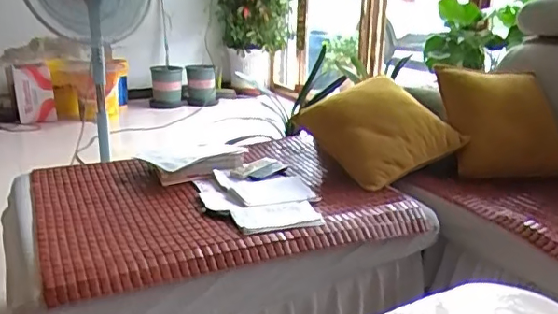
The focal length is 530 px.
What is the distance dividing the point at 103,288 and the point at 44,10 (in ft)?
2.76

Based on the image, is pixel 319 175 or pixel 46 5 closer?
pixel 46 5

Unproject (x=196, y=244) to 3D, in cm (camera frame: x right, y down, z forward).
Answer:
(-16.8, 17.7, 107.3)

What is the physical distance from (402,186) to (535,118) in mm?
462

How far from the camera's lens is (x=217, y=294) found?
41.45 inches

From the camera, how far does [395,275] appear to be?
1.27 m

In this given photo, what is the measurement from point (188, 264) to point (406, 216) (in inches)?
21.80

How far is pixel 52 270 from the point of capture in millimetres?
950

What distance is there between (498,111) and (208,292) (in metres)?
1.03

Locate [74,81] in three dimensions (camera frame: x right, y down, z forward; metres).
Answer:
(-1.069, -0.392, 2.762)

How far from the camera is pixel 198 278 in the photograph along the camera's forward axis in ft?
3.37

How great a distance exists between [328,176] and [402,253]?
291 mm

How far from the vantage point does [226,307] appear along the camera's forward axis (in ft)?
3.50

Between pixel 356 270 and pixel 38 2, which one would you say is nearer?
pixel 356 270

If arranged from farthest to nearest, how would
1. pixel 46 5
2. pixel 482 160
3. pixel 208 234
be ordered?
pixel 482 160 → pixel 46 5 → pixel 208 234

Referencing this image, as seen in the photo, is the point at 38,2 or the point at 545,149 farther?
the point at 545,149

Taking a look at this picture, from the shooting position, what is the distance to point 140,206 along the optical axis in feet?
4.18

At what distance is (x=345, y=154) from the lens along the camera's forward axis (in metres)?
1.39

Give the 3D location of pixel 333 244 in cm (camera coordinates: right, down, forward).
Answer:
(12.1, 19.3, 117.1)

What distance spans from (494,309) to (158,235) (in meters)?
0.70

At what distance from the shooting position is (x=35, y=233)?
1081 mm

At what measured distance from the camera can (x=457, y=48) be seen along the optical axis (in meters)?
2.37

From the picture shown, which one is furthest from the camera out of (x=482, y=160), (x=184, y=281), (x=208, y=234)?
(x=482, y=160)
